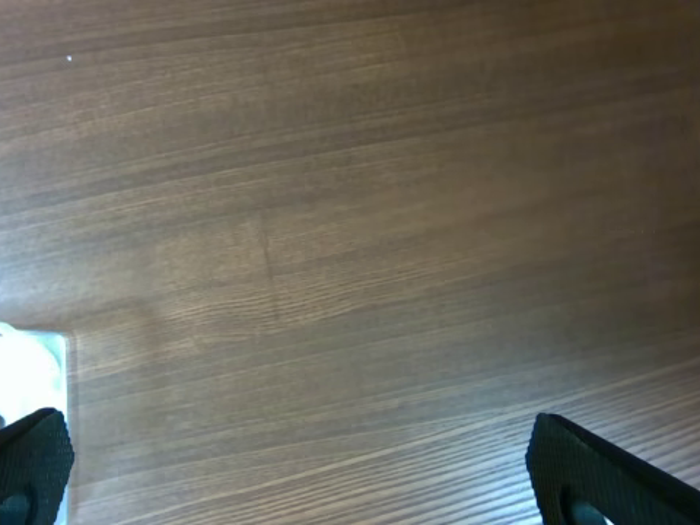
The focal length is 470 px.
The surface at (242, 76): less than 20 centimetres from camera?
No
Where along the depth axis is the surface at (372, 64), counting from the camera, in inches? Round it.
Depth: 17 inches.
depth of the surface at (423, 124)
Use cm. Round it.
Maybe 44 centimetres.
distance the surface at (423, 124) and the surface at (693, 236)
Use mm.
Just about 274 millimetres.
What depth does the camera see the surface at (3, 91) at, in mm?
Estimated at 385 millimetres.
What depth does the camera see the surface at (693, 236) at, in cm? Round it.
The camera is 47 centimetres from the surface at (693, 236).
